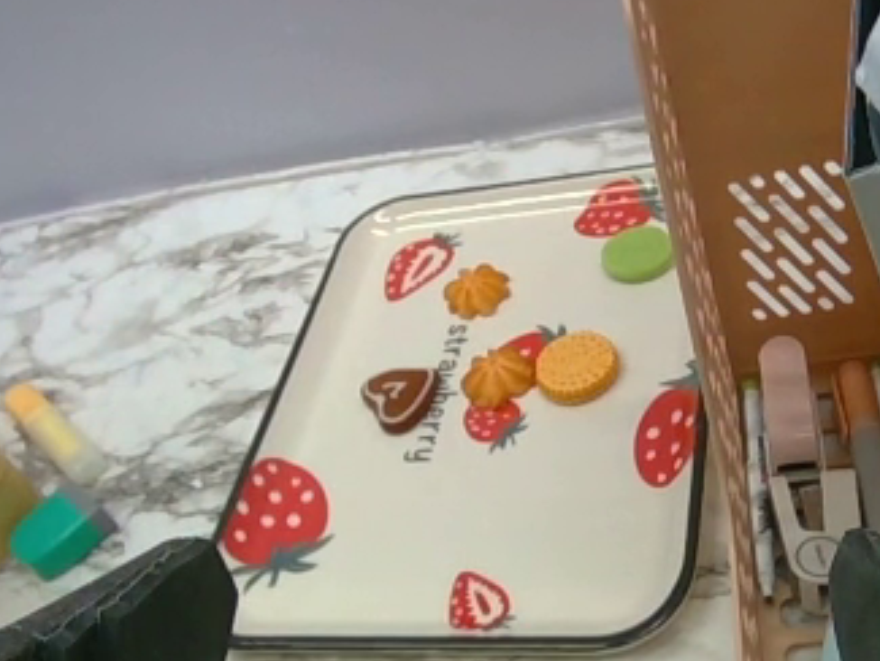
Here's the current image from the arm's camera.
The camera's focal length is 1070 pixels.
(1) Which direction, left or right in the image, do you nudge the small orange cookie at pixel 580,364 to move it farther from the brown heart at pixel 399,396?
Solution: Right.
(2) If I tell you to grab whichever is farther left in the image, which do you take, the brown heart at pixel 399,396 or the small orange cookie at pixel 580,364?
Solution: The brown heart.
